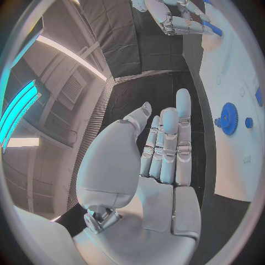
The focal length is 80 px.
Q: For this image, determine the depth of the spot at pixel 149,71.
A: 1129 millimeters
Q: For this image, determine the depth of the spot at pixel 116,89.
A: 1287 millimeters
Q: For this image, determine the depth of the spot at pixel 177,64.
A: 846 millimeters
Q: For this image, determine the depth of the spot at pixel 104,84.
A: 1594 millimeters
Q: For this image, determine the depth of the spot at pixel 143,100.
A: 935 millimeters
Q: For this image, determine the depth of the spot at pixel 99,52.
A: 1864 millimeters
